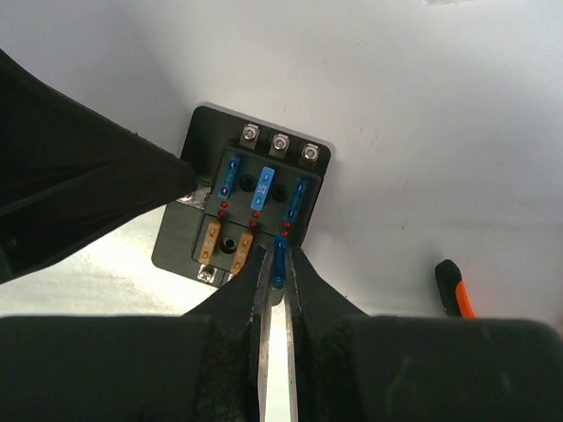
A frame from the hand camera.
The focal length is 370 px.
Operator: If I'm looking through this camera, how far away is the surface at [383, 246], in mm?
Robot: 190 millimeters
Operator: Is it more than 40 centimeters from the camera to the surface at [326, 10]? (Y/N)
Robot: N
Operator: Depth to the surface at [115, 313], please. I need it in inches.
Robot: 7.9 inches
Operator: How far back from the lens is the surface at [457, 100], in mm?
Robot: 179 millimeters
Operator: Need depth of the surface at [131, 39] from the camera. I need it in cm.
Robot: 18.3 centimeters
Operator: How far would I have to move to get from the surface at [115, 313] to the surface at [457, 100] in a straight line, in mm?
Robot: 207 millimeters
